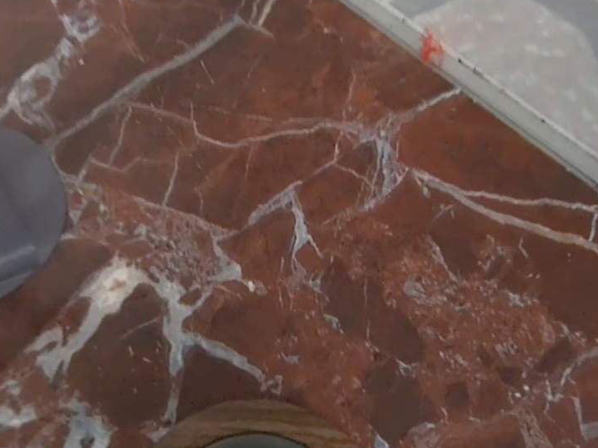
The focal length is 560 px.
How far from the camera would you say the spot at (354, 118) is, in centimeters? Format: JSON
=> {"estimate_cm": 26.2}
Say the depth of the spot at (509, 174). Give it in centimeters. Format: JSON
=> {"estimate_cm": 25.3}
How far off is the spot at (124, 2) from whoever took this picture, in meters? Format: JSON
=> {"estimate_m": 0.288}
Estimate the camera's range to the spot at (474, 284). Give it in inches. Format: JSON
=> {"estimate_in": 9.1}
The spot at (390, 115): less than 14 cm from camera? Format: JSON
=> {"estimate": false}
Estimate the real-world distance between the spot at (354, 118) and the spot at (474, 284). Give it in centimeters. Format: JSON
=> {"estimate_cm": 8.5}
